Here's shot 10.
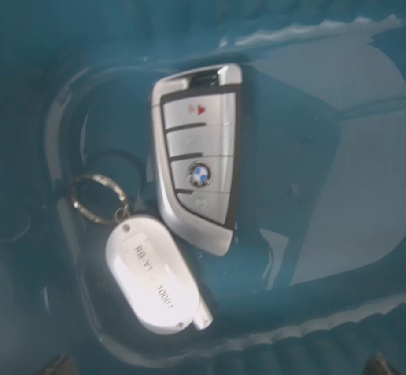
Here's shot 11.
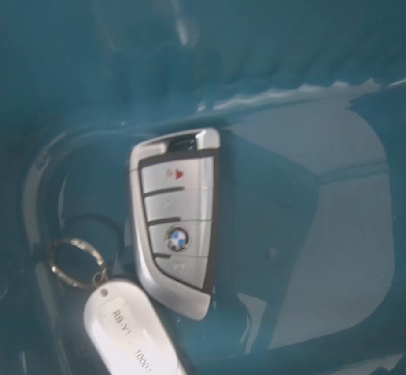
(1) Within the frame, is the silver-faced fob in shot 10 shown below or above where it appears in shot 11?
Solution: above
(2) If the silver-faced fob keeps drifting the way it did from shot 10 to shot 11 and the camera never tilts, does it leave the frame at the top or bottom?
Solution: bottom
